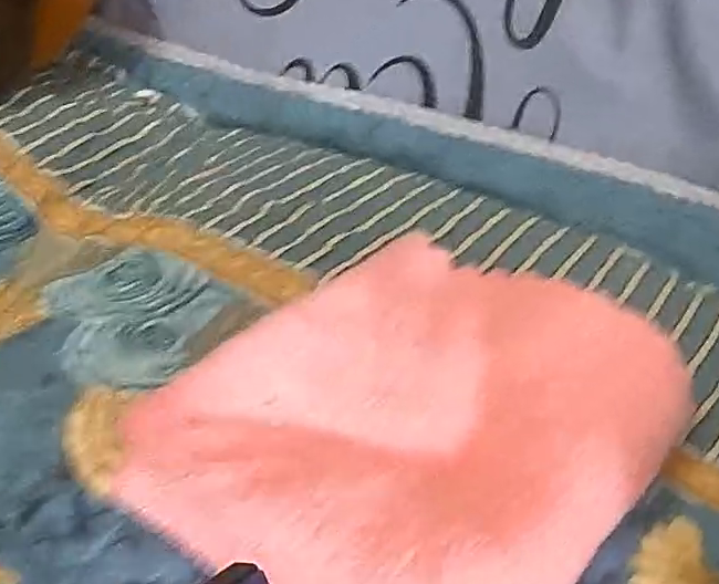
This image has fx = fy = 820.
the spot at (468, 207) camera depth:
41 centimeters
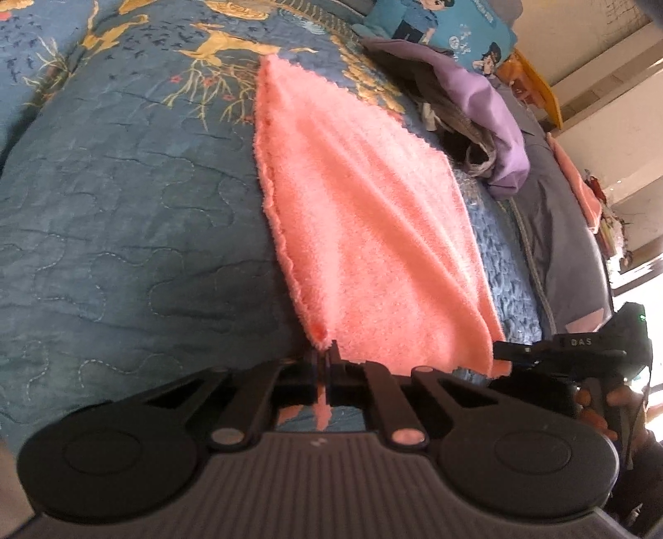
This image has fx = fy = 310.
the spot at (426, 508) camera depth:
4 centimeters
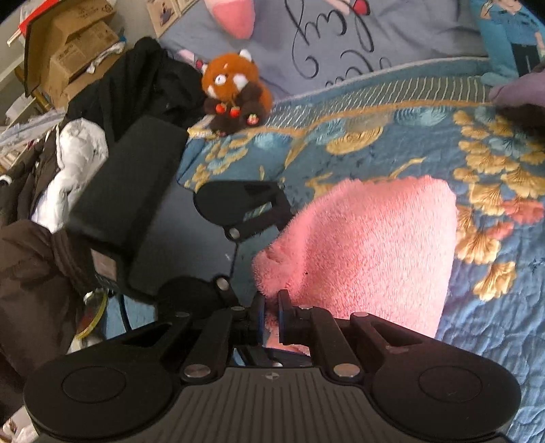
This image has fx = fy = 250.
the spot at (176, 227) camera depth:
15 centimeters
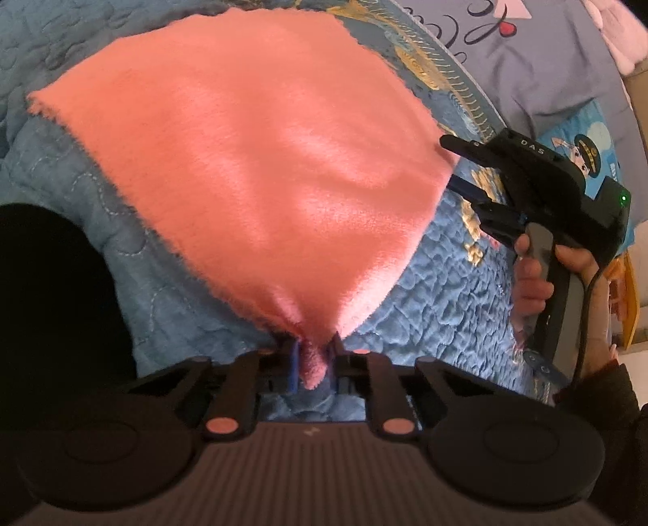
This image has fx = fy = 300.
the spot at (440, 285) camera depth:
25 centimeters
